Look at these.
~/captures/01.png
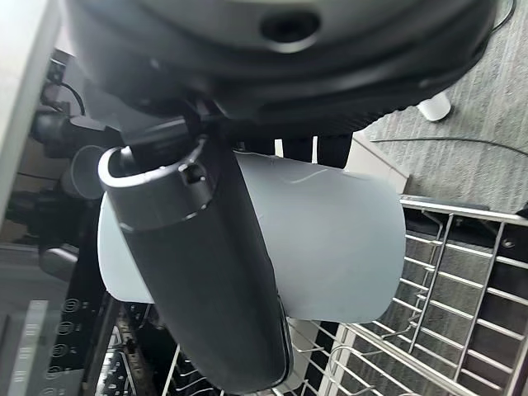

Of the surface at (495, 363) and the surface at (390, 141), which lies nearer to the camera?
surface at (495, 363)
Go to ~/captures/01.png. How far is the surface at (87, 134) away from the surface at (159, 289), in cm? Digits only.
22.2
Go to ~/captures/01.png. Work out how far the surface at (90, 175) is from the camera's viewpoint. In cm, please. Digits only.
22.9
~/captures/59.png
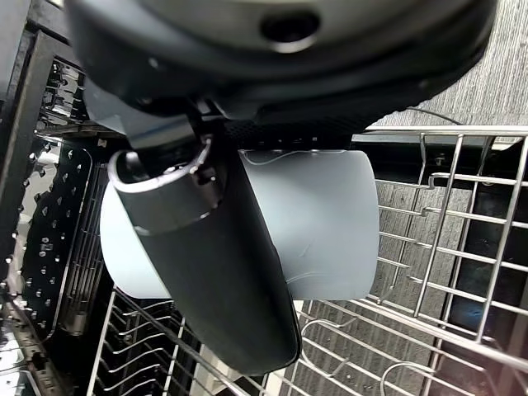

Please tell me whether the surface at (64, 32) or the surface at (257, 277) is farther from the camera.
surface at (64, 32)
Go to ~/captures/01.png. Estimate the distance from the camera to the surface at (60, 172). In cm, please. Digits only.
21.4
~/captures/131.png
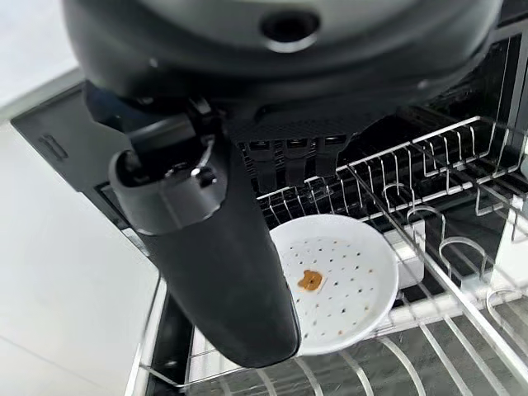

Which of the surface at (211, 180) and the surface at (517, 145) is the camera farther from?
surface at (517, 145)
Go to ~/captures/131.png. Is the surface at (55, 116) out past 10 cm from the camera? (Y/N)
Y.
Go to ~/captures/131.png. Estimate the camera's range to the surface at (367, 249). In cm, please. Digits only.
31.3
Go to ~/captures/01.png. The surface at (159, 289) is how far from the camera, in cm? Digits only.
6.3
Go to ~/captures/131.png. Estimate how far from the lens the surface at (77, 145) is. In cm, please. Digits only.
24.9
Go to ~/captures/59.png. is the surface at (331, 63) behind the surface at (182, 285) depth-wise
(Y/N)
N.
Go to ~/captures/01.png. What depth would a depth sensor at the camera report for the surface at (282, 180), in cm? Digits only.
9.6
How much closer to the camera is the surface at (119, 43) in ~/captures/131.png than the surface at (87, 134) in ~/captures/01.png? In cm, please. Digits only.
18.0
